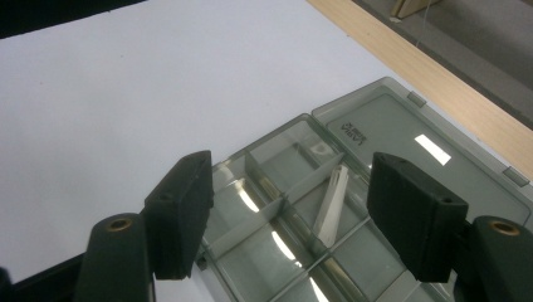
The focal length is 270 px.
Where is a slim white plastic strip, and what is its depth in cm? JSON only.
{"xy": [331, 203], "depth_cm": 21.1}
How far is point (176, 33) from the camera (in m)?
0.341
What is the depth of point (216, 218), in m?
0.223
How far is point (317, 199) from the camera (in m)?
0.237
